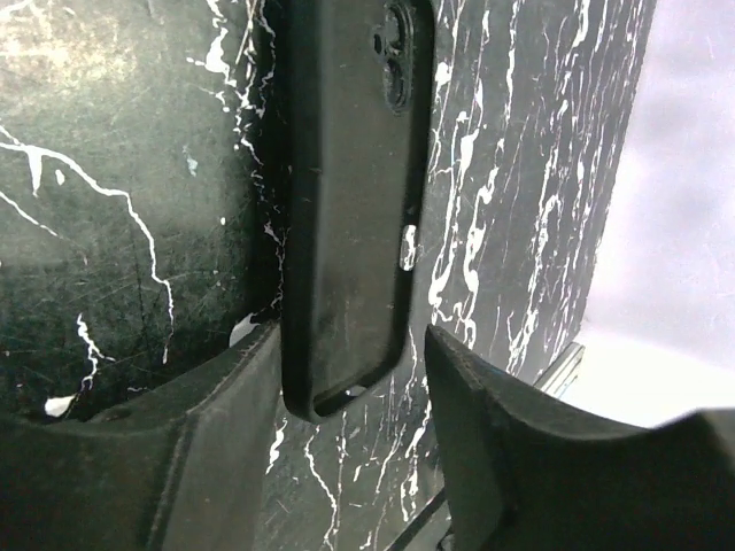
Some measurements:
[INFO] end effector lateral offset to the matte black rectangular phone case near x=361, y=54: 0.1 inches right
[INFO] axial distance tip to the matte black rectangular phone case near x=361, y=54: 2.7 inches
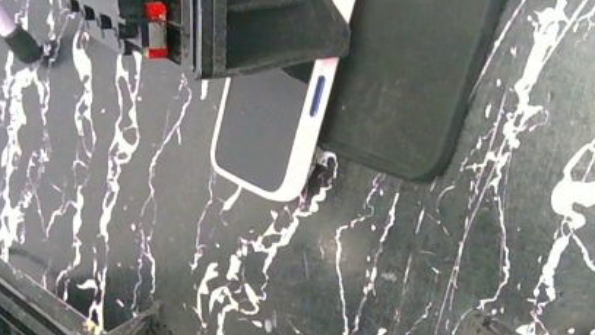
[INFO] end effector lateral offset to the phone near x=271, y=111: 1.0 inches left
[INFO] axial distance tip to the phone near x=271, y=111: 6.6 inches
